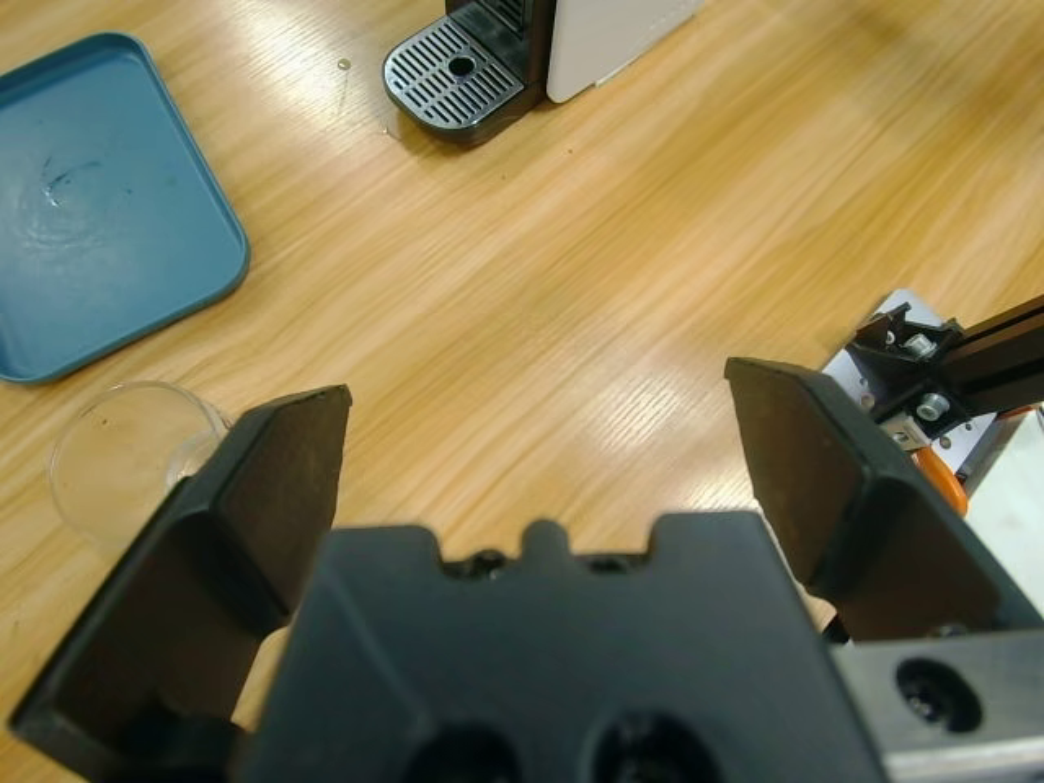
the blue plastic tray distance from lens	0.314 m
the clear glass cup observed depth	0.285 m
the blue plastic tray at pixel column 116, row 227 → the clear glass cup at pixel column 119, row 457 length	0.155 m
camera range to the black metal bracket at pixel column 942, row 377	0.291 m
